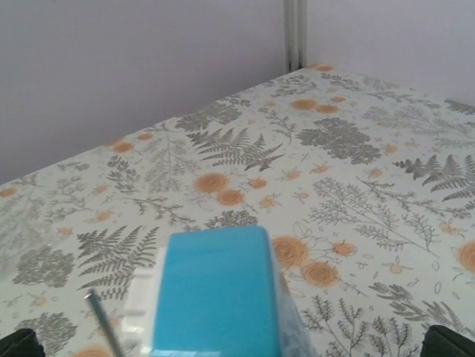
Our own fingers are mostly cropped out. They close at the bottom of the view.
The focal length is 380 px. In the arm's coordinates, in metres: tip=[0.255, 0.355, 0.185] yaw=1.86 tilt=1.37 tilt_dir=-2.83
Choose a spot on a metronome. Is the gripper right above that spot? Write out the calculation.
Metronome: at (221, 328)
Where the gripper would land: (234, 353)
Offset right in the image ≈ 0.000 m
Offset up in the image ≈ -0.010 m (as if seen from straight overhead; perspective puts the point's pixel above the landing spot)
Image right, in the arm's axes = (cos(yaw), sin(yaw)) = (cos(1.86), sin(1.86)) = (-0.285, 0.958)
Image up, in the arm's axes = (-sin(yaw), cos(yaw)) = (-0.958, -0.285)
Move = offset right · image right + offset up · image up = 0.000 · (-0.285, 0.958) + (-0.010) · (-0.958, -0.285) = (0.010, 0.003) m
Goal = tip + move = (0.255, 0.355) + (0.010, 0.003) = (0.265, 0.358) m
Length of the move = √(0.010² + 0.003²) = 0.010 m
Lined up (within 0.02 m)? 0.010 < 0.02, so yes
